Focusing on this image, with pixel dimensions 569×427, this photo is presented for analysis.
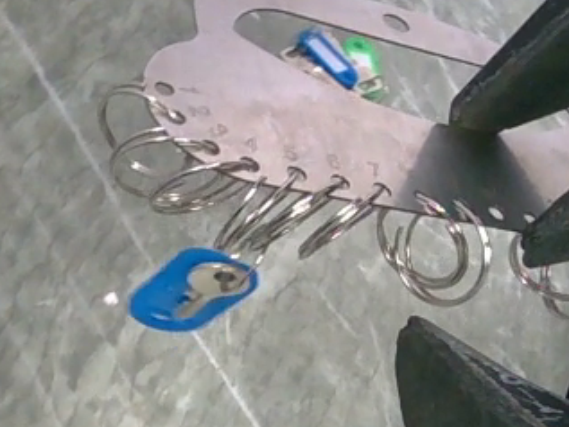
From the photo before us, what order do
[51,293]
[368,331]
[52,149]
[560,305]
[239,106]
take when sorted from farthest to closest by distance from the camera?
[560,305] > [368,331] > [52,149] > [51,293] > [239,106]

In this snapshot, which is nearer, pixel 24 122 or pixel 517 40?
pixel 517 40

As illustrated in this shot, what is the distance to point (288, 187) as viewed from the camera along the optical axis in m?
0.152

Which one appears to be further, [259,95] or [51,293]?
[51,293]

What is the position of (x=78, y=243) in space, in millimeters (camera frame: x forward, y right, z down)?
(349, -95, 14)

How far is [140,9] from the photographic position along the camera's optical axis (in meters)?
0.447

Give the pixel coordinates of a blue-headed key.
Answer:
[192, 289]

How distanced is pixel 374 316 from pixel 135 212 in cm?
13.5

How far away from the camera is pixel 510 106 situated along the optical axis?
7.59 inches

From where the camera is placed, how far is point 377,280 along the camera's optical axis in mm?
420

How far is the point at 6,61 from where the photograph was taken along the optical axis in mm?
383

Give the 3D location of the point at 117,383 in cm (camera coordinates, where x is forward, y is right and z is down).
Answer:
(32.3, -7.1, 7.2)

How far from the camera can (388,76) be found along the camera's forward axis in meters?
0.517

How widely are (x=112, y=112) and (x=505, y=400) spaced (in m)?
0.330

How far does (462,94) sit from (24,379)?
0.688 feet

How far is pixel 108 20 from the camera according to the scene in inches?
16.94

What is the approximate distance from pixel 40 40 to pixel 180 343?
0.588 ft

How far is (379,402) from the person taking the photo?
0.380 m
